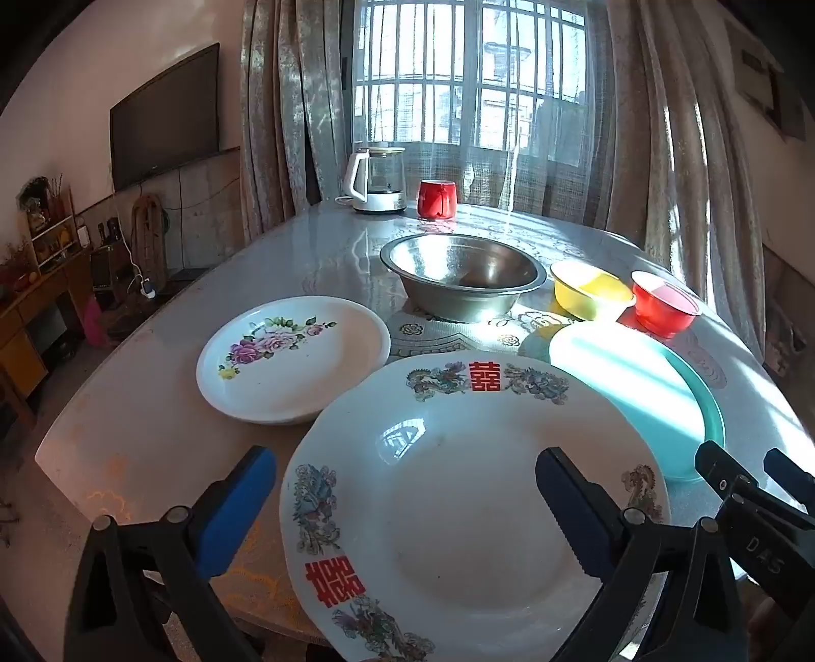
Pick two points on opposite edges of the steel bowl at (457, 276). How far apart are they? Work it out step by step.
Physical span: about 13.4 cm
Edges: (387, 267), (535, 289)
Span in pixels = sqrt((535 - 387)^2 + (289 - 267)^2) = 150 px
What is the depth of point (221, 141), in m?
0.997
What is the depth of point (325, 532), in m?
0.114
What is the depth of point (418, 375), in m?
0.188
